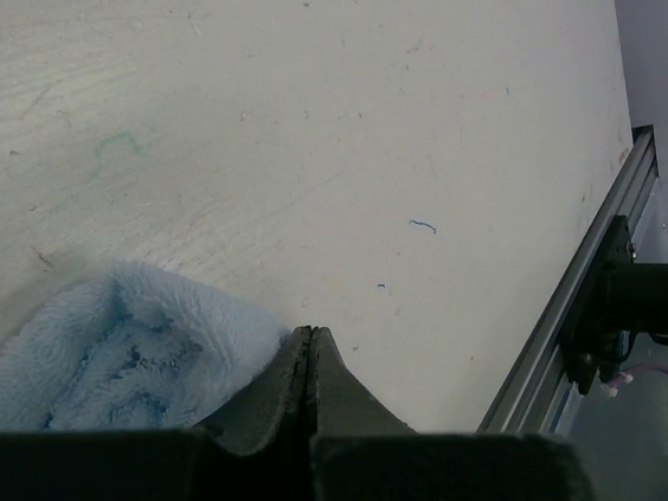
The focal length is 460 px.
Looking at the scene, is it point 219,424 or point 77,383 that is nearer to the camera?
point 219,424

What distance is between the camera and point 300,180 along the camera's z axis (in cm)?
17.8

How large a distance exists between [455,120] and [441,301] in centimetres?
10.2

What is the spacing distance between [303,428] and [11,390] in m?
0.081

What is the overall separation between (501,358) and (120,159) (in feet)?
0.847

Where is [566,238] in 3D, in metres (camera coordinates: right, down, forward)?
(0.197, -0.010, 0.386)

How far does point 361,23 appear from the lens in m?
0.204

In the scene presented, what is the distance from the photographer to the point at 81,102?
124mm

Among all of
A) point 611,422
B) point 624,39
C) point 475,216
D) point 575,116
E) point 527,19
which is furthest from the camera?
point 624,39

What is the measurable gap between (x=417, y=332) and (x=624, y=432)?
16.59 inches

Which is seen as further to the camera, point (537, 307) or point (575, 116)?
point (575, 116)

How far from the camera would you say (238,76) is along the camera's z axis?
0.521 ft

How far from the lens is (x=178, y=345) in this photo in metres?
0.132

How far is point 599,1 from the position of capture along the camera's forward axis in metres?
0.452

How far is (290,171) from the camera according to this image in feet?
0.574

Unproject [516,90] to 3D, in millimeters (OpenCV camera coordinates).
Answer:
(127, -111, 318)

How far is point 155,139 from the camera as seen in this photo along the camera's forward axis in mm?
138

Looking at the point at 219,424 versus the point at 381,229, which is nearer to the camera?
the point at 219,424

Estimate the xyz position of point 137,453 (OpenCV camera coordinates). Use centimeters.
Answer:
(-1.4, 1.4, 3.2)

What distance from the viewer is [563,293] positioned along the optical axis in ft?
1.246

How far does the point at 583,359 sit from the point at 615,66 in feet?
1.071

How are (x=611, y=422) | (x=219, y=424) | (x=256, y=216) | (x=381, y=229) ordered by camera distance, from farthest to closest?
(x=611, y=422) → (x=381, y=229) → (x=256, y=216) → (x=219, y=424)

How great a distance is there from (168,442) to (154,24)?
0.140 m
